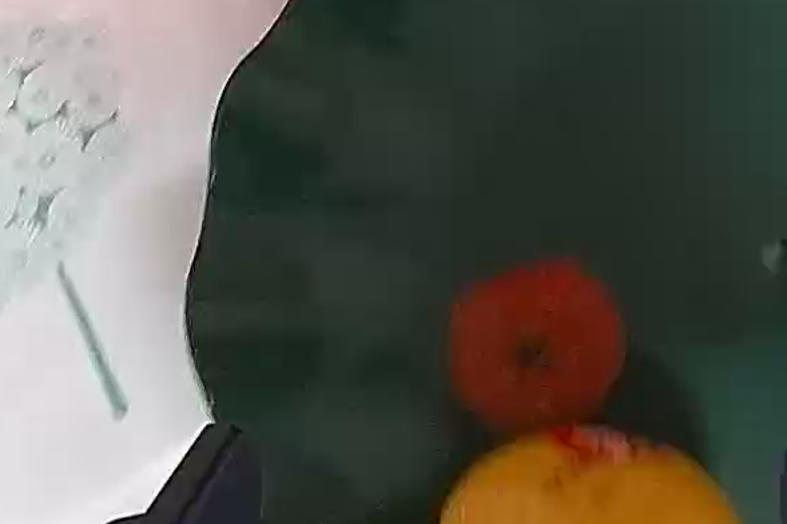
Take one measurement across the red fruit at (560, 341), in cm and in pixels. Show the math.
Real size ≈ 3.3 cm
Edges: (450, 365), (623, 329)
Size in pixels = √((623 - 450)² + (365 - 329)²) = 177 px
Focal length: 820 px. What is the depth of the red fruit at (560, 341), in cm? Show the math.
Depth = focal length · real size / size in pixels = 820 · 3.3 / 177 = 15.3 cm
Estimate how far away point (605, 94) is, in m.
0.185
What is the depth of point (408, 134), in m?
0.179
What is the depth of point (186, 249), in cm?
18.7
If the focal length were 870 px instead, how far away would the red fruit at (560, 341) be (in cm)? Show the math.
Depth = focal length · real size / size in pixels = 870 · 3.3 / 177 = 16.2 cm
